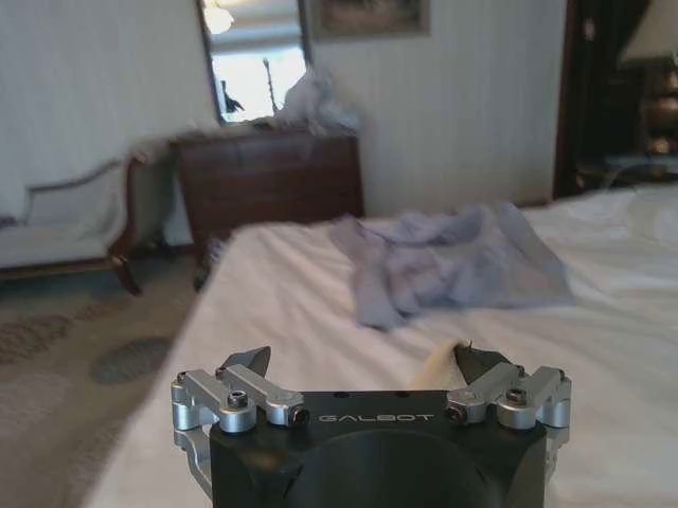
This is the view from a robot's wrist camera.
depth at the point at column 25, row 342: 210.8 cm
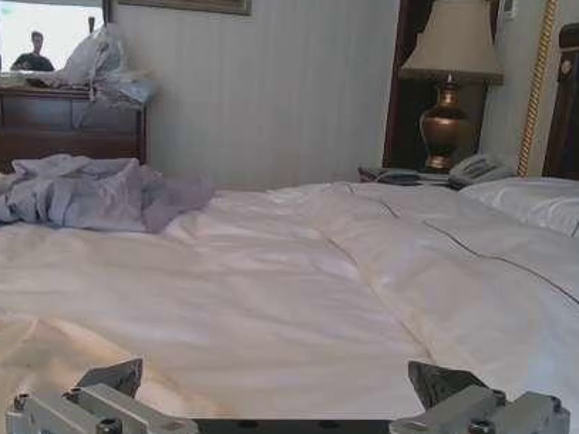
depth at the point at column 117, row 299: 72.4 cm
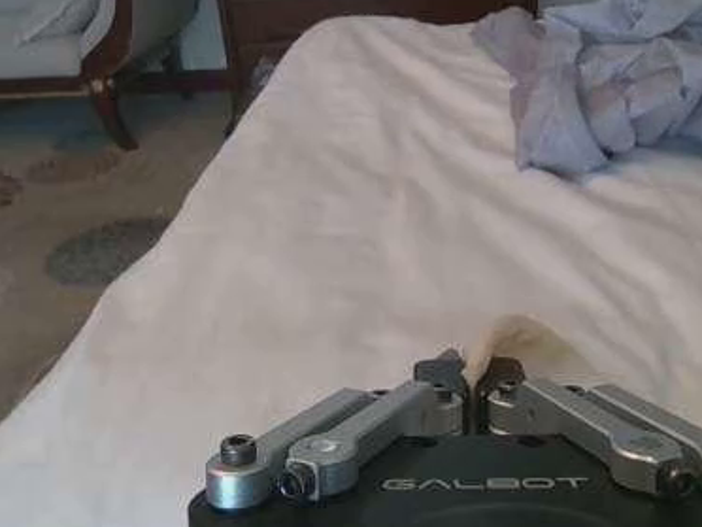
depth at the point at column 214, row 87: 327.6 cm
